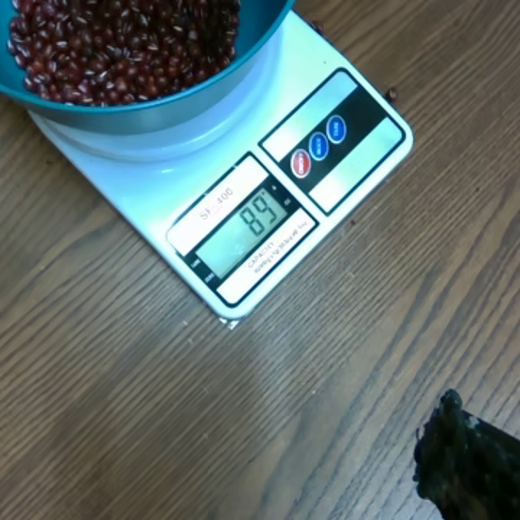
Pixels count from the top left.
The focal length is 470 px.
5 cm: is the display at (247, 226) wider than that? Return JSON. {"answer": false}
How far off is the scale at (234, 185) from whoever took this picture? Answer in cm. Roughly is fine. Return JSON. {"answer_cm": 26}
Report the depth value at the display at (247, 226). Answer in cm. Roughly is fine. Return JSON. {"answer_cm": 25}
